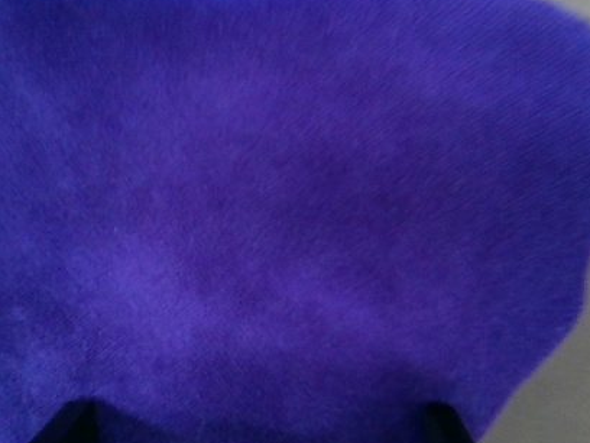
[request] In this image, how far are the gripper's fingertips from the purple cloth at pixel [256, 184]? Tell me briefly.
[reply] Something like 2.9 in.
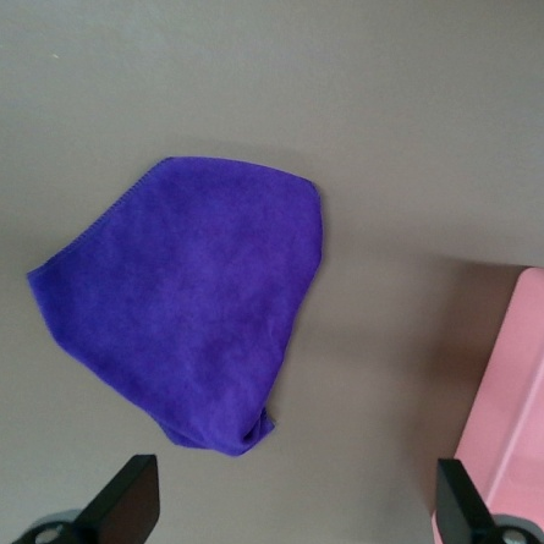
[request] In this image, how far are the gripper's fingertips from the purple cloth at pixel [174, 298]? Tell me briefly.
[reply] Something like 11.4 in.
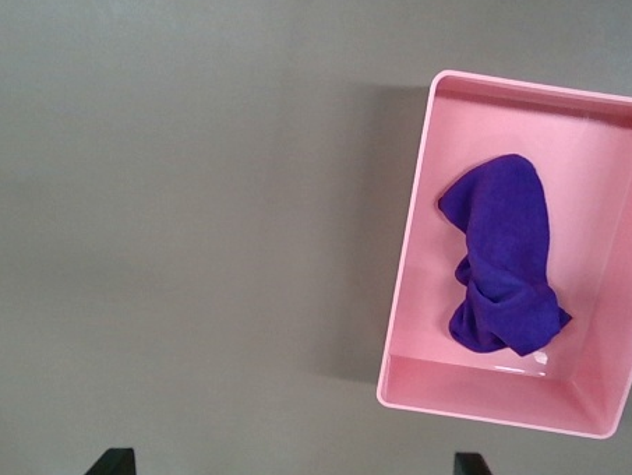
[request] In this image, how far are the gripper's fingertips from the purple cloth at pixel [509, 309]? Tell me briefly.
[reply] Something like 16.6 in.
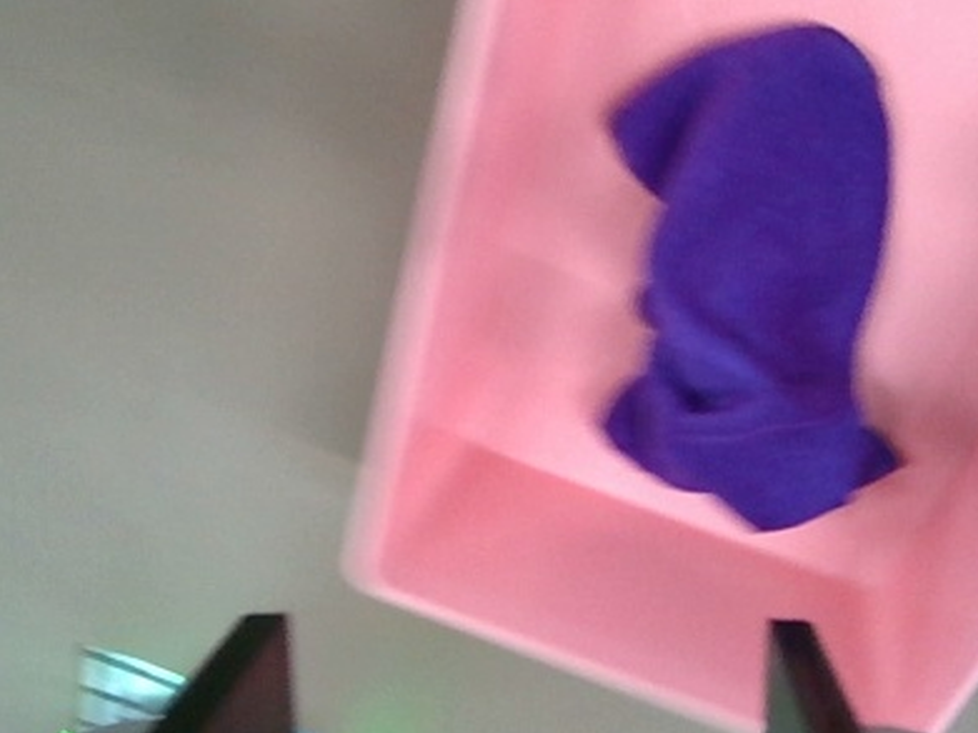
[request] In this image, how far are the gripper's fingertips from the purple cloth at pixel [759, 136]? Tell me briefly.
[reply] Something like 9.2 in.
